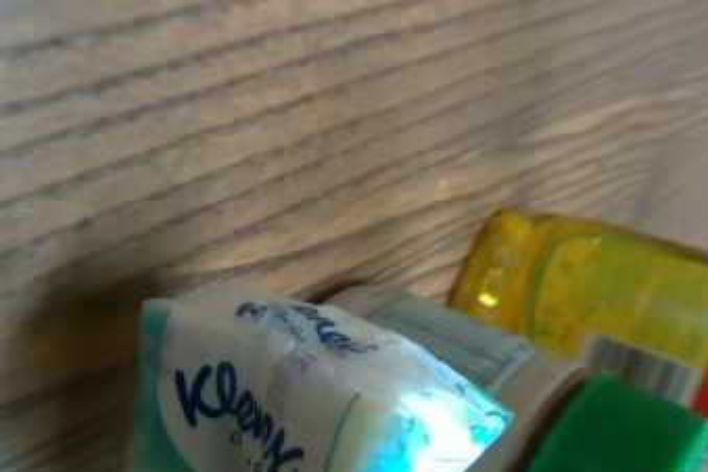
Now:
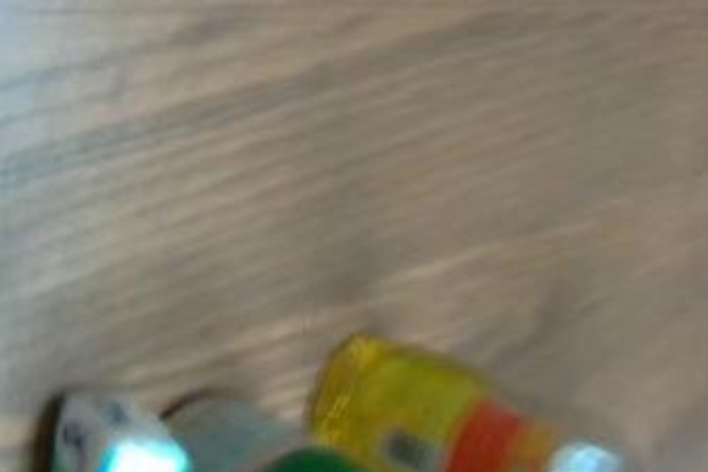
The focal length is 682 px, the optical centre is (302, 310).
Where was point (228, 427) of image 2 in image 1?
[437, 336]
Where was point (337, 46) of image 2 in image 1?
out of view
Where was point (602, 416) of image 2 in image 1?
hidden
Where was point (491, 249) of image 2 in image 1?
[628, 106]
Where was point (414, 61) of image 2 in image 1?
out of view
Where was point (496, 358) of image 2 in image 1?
hidden
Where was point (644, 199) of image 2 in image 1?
out of view
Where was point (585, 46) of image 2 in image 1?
out of view
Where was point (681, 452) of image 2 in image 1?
hidden
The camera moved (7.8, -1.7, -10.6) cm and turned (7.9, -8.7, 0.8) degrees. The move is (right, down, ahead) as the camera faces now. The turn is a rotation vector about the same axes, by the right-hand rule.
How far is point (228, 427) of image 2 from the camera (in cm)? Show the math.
In image 1: (437, 336)
Lens distortion: small
With the camera's turn undone = (437, 336) rotated by (-7.9, 8.7, -0.8) degrees = (553, 432)
Disparity in x = 553 - 228 = 325 px
Pixels from centre = 553 - 302 = 251 px
Depth = (focal length * move right - pixels from centre * move ahead) / disparity = (682 * 7.8 - 251 * (-10.6)) / 325 = (5319.6 - (-2660.6)) / 325 = 7980.2 / 325 = 24.6 cm
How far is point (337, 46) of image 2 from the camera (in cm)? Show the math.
In image 1: out of view, so can't triangulate
Depth by eye: about 27.7 cm
